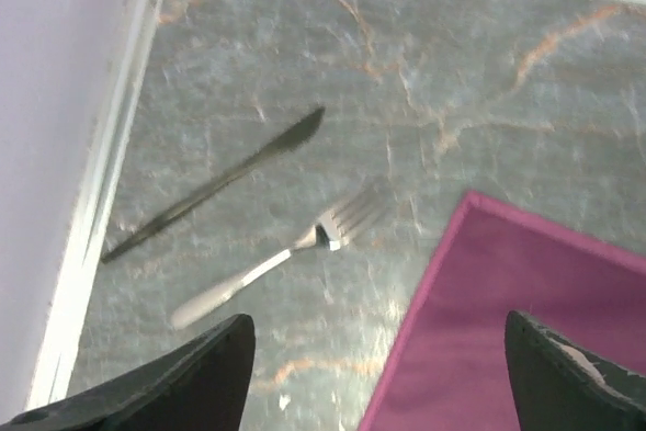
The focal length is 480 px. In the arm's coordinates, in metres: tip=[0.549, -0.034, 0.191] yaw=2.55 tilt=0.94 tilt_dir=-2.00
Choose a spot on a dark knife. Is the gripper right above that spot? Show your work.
Dark knife: at (299, 132)
Where the gripper would land: (437, 302)
Gap right in the image: about -0.097 m
Gap up in the image: about 0.123 m
Image right, in the arm's axes = (cos(yaw), sin(yaw)) = (cos(2.55), sin(2.55)) = (-0.830, 0.558)
Image up, in the arm's axes = (-sin(yaw), cos(yaw)) = (-0.558, -0.830)
Move = gap right * image right + gap up * image up = -0.097 * (-0.830, 0.558) + 0.123 * (-0.558, -0.830) = (0.012, -0.156) m
New position = tip + move = (0.549, -0.034) + (0.012, -0.156) = (0.561, -0.190) m
Distance to move = sqrt(0.012^2 + (-0.156)^2) = 0.156 m
Lined up (within 0.02 m)? 0.156 >= 0.02, so no
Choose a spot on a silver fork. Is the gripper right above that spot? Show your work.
Silver fork: at (361, 207)
Where the gripper would land: (437, 302)
Gap right in the image: about -0.052 m
Gap up in the image: about 0.066 m
Image right, in the arm's axes = (cos(yaw), sin(yaw)) = (cos(2.55), sin(2.55)) = (-0.830, 0.558)
Image up, in the arm's axes = (-sin(yaw), cos(yaw)) = (-0.558, -0.830)
Move = gap right * image right + gap up * image up = -0.052 * (-0.830, 0.558) + 0.066 * (-0.558, -0.830) = (0.006, -0.084) m
New position = tip + move = (0.549, -0.034) + (0.006, -0.084) = (0.555, -0.118) m
Distance to move = sqrt(0.006^2 + (-0.084)^2) = 0.084 m
Lined up (within 0.02 m)? 0.084 >= 0.02, so no
